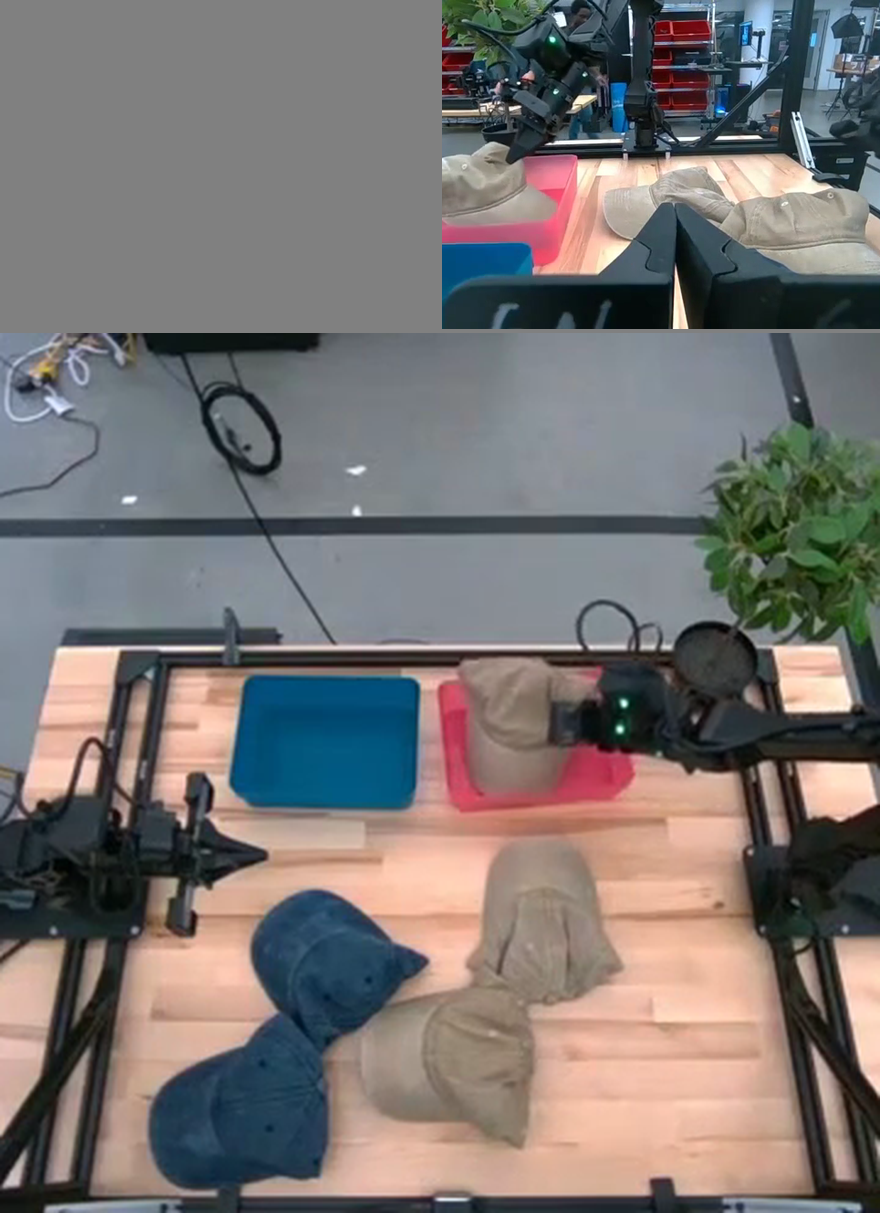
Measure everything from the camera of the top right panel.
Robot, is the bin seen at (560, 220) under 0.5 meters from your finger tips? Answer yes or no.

Yes

